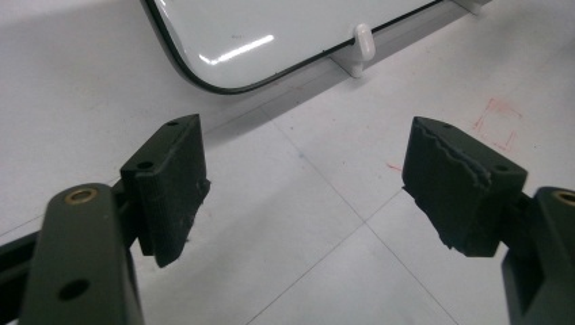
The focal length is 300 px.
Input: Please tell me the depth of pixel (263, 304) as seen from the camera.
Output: Approximately 12.7cm.
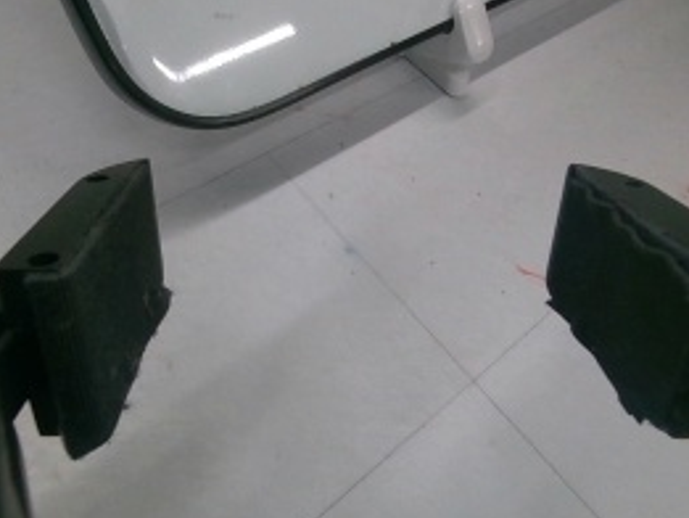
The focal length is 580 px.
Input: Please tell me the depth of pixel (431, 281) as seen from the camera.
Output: Approximately 16.7cm.
